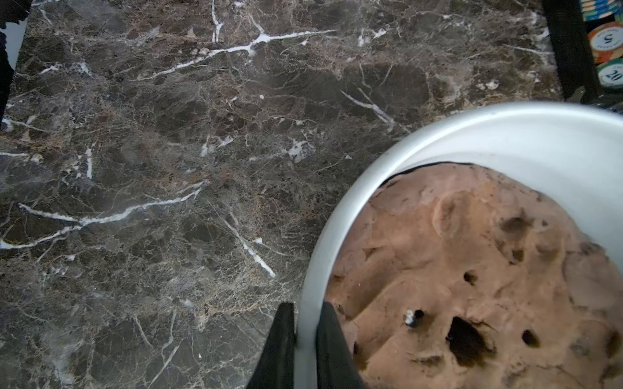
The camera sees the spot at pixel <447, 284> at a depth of 4 inches.
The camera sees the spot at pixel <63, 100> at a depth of 11 inches.
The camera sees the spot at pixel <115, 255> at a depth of 10 inches.
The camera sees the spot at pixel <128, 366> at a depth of 9 inches.
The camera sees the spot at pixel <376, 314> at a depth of 5 inches.
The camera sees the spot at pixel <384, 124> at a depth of 11 inches.
